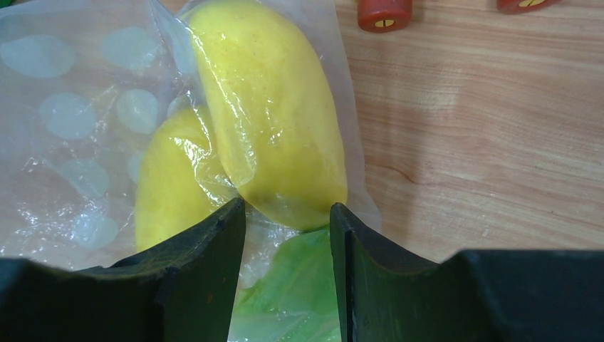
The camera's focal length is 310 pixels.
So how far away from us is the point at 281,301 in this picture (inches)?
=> About 6.1 in.
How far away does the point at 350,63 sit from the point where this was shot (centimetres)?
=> About 17.7 cm.
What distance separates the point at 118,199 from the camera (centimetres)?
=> About 23.4 cm.
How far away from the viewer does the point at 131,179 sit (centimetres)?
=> About 22.9 cm.
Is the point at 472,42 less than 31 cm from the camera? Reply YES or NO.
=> YES.
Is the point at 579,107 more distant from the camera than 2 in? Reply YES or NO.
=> YES.
